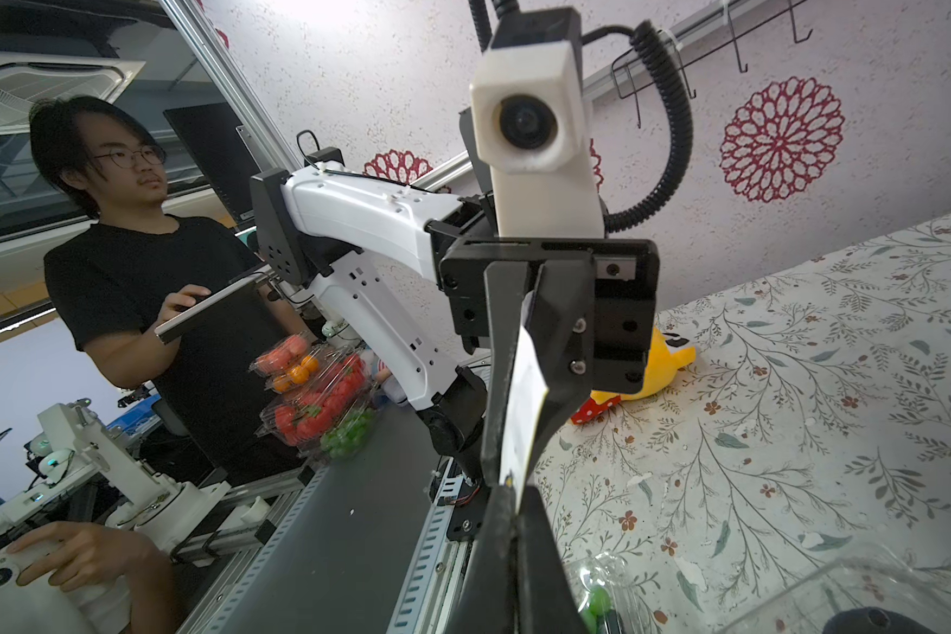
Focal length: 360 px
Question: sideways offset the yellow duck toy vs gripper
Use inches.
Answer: right by 7.6

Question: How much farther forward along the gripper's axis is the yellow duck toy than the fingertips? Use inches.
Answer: 12.8

